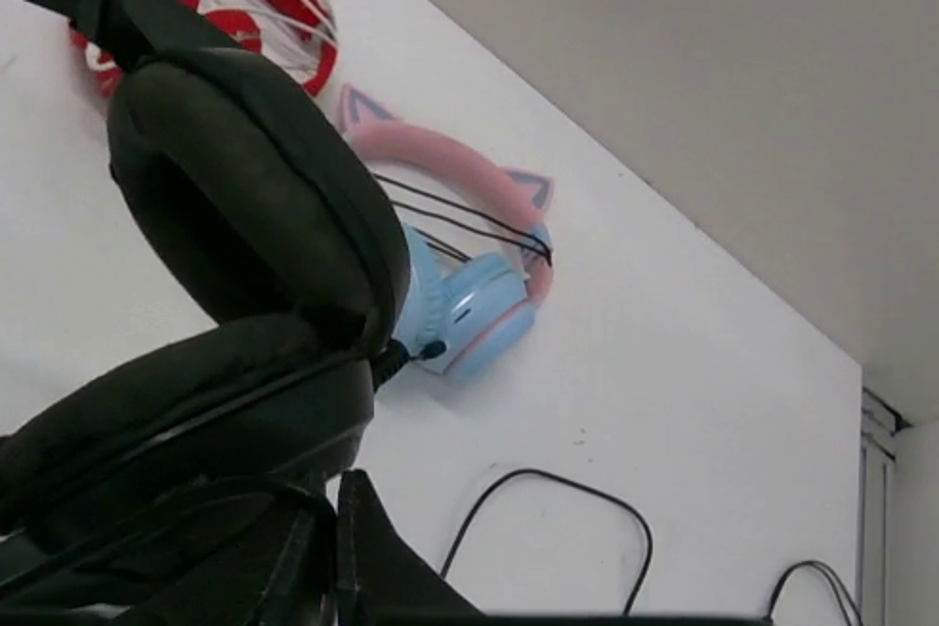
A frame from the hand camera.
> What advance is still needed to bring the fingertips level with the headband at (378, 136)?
About 38.4 cm, forward only.
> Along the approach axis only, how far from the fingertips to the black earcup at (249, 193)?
About 5.3 cm along the axis.
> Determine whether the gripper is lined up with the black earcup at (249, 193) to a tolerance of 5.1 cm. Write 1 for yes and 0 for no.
1
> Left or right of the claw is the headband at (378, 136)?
Right, no doubt.
